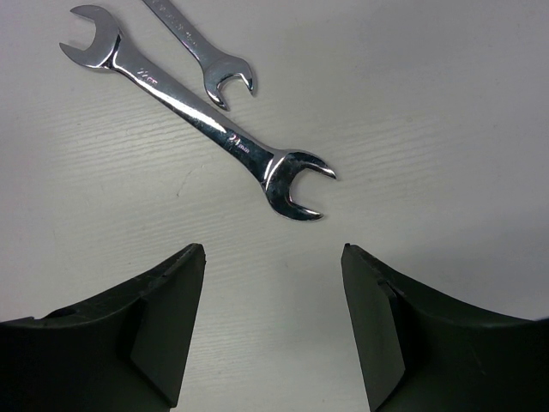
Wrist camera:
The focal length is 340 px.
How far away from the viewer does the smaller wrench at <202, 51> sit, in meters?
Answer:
0.230 m
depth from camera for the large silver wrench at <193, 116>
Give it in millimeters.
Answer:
232 mm
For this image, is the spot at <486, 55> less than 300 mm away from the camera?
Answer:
yes
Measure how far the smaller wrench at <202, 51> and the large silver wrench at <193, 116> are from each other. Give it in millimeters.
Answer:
44 mm
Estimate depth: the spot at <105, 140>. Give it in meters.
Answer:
0.242 m
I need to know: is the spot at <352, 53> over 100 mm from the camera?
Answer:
yes
